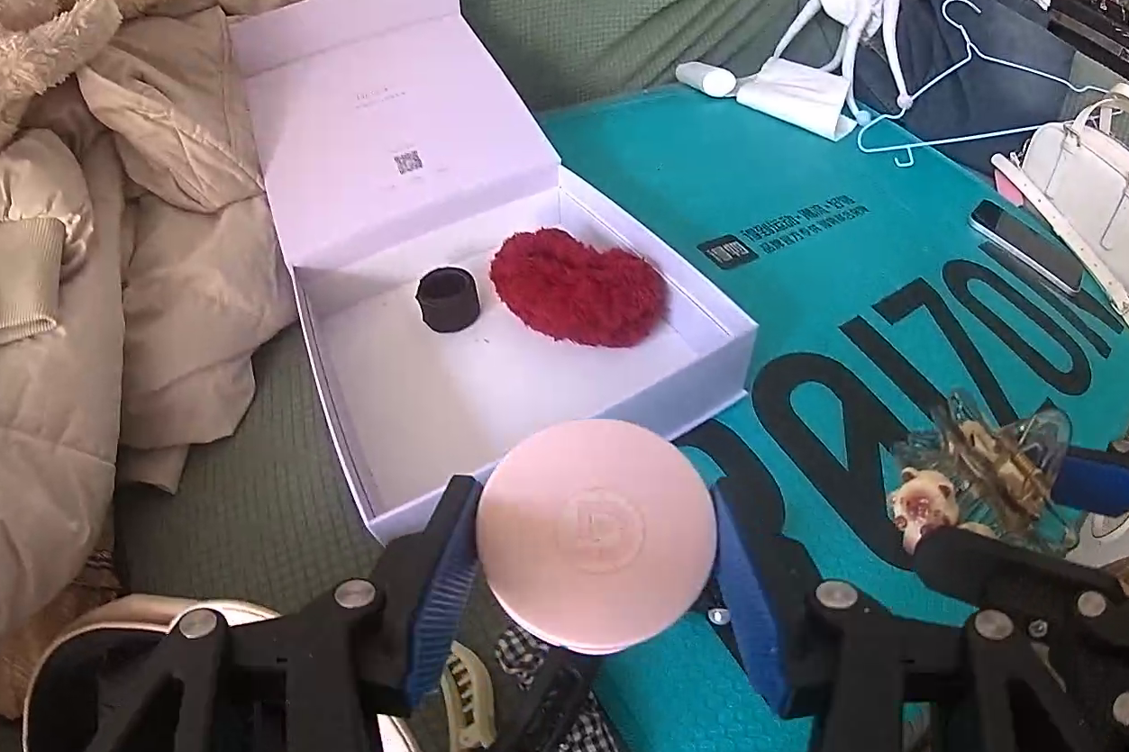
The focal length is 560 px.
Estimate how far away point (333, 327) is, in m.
0.44
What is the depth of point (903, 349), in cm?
41.3
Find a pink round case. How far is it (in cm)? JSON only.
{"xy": [596, 521], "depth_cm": 10.7}
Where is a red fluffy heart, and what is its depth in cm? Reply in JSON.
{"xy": [571, 290], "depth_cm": 38.7}
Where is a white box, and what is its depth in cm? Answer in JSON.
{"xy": [402, 156], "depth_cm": 45.5}
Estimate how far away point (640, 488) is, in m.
0.11
